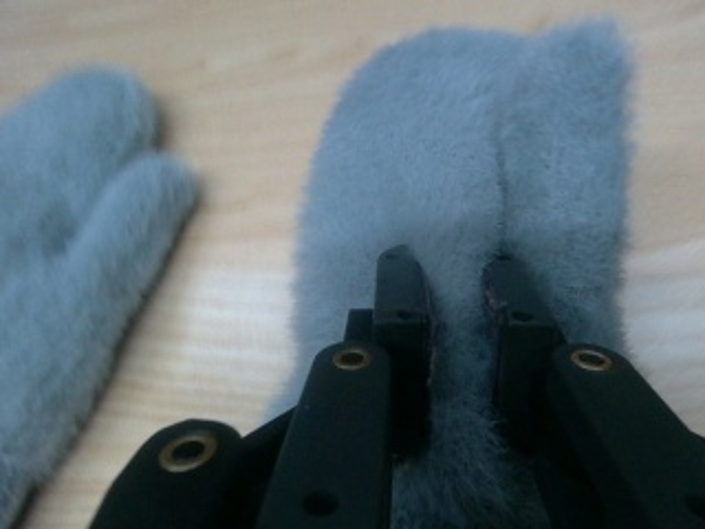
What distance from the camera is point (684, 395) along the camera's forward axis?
118mm

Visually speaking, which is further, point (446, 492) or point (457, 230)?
point (457, 230)

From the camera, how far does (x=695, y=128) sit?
0.16 m

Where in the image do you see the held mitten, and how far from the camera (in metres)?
(470, 175), 0.112 metres

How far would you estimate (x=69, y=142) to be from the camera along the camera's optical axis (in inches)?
7.79

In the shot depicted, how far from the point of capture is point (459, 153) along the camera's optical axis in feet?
0.38

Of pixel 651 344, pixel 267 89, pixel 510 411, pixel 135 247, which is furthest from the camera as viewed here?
pixel 267 89

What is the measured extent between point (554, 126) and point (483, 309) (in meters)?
0.06

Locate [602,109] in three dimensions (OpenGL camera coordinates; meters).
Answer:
(0.067, 0.042, -0.122)

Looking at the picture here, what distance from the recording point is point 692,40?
0.18m

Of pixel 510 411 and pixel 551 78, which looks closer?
pixel 510 411

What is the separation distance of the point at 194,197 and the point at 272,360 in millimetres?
77

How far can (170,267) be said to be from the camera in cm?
18.6

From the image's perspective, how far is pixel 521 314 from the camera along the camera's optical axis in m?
0.08

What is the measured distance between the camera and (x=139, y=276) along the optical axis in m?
0.17

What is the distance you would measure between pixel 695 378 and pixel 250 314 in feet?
0.44

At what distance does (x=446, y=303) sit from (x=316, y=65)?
170mm

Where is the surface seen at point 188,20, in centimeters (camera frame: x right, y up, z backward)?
(-9.3, 13.9, -28.2)
